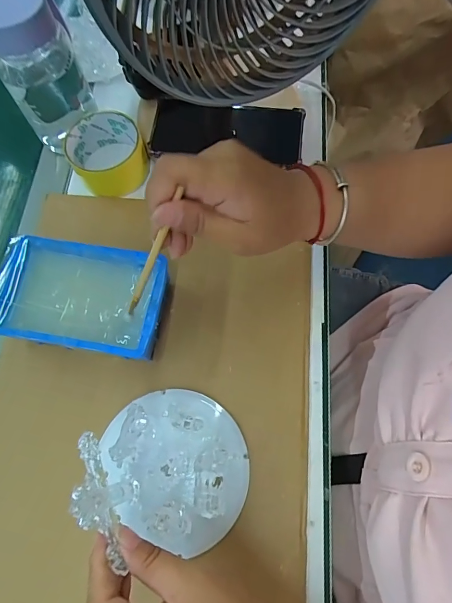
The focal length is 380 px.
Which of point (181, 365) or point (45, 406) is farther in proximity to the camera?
point (45, 406)

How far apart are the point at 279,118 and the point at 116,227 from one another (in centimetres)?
22.4

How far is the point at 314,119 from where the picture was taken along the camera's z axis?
47.4 cm

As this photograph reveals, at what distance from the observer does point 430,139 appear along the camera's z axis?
98.6 cm

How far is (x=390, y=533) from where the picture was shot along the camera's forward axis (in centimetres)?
22.1

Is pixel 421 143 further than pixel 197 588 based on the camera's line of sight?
Yes

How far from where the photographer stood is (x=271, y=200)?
228 mm

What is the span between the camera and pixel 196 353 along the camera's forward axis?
14.24 inches

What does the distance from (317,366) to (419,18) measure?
0.662 meters

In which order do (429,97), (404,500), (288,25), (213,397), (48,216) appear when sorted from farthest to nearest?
1. (429,97)
2. (48,216)
3. (213,397)
4. (288,25)
5. (404,500)

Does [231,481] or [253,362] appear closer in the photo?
[231,481]

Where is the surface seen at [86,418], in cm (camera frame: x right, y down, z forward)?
(-18.4, 15.5, 49.9)

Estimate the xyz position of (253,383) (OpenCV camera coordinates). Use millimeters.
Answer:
(26, 76, 349)

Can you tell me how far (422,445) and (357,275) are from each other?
30.6cm

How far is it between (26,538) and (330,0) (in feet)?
1.828

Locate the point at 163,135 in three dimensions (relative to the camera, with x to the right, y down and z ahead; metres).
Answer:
(-0.072, -0.192, 0.437)

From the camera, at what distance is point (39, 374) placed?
478mm

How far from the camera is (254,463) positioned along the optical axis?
32.5 cm

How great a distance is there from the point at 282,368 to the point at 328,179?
16.9cm

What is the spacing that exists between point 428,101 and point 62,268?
898mm

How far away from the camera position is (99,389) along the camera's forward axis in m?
0.516

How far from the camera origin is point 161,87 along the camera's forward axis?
0.268 meters

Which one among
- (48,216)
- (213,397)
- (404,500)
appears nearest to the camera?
(404,500)
